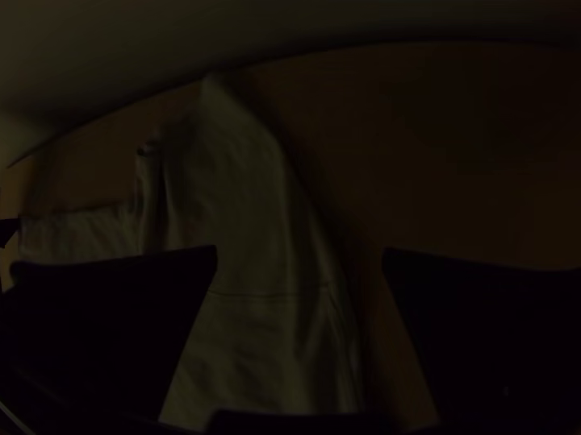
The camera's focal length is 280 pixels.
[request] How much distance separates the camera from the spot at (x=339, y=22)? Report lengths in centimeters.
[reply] Its depth is about 18.4 cm.
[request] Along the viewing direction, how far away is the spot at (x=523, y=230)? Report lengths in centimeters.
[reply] Roughly 14.3 cm.
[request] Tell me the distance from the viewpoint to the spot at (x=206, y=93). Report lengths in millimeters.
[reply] 212 mm from the camera.
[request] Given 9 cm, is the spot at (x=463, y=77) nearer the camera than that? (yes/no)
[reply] no
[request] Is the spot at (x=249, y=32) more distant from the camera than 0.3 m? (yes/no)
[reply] no
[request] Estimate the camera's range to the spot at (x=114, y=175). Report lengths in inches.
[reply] It's roughly 9.8 in from the lens.
